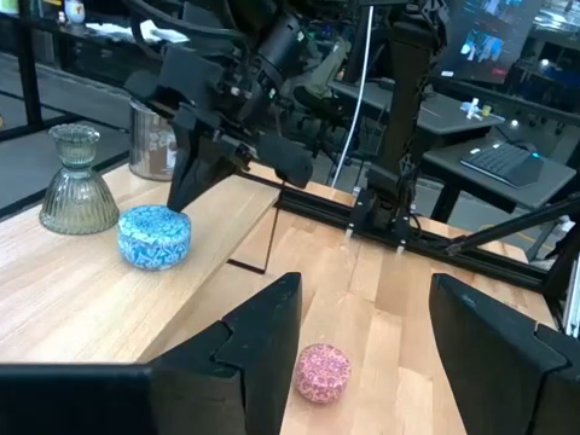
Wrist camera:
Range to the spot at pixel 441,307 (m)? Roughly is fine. 0.1 meters
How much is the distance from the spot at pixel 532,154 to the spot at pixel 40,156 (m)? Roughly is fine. 2.7 meters
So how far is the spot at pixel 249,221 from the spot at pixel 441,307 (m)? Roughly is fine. 0.4 meters
